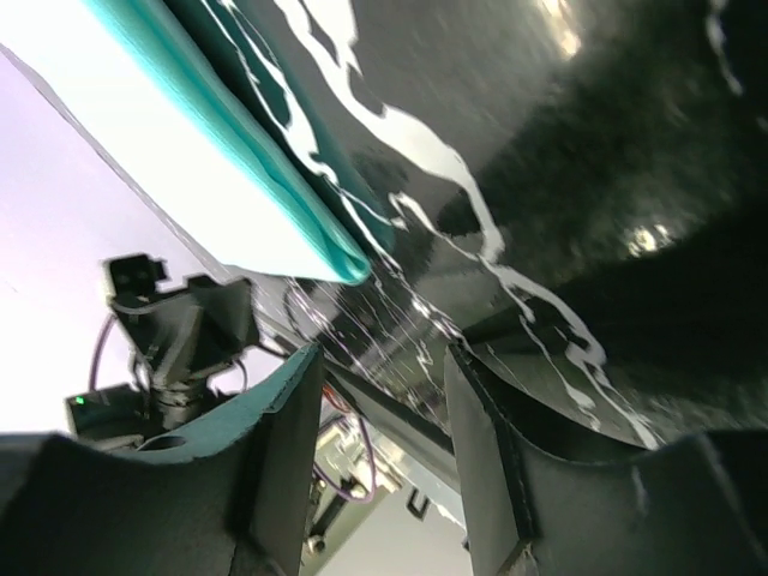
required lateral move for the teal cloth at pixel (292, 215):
left
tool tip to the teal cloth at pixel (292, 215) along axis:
2.2 cm
